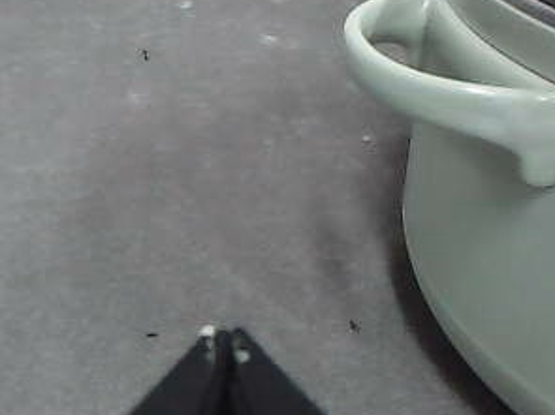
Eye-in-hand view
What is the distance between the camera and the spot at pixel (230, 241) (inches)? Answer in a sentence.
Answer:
Along the camera's viewing axis, the spot at pixel (230, 241) is 13.9 inches out.
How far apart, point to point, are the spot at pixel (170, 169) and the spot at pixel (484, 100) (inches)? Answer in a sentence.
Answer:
Measured point to point, the spot at pixel (170, 169) and the spot at pixel (484, 100) are 8.9 inches apart.
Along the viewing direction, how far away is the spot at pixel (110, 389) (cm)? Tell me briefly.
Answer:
The spot at pixel (110, 389) sits 28.5 centimeters from the camera.
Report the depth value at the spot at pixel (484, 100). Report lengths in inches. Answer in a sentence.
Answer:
From where the picture was taken, the spot at pixel (484, 100) is about 7.8 inches away.
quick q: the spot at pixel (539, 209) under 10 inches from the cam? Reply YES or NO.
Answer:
YES
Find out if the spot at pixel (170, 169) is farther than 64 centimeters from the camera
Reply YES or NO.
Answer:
NO
